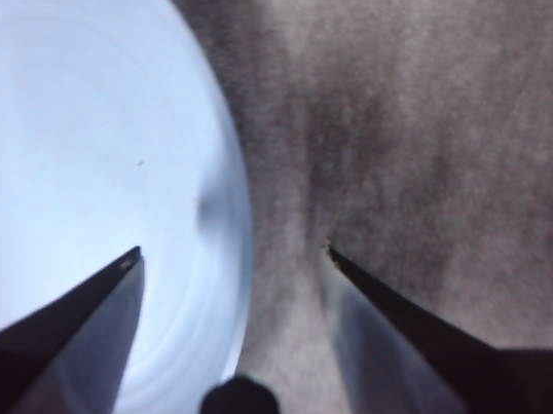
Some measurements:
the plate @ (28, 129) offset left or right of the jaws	left: 7.8 cm
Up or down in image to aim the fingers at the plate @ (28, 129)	up
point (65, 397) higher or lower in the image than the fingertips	lower
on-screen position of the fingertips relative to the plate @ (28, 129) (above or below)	below
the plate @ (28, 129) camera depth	17.6 cm
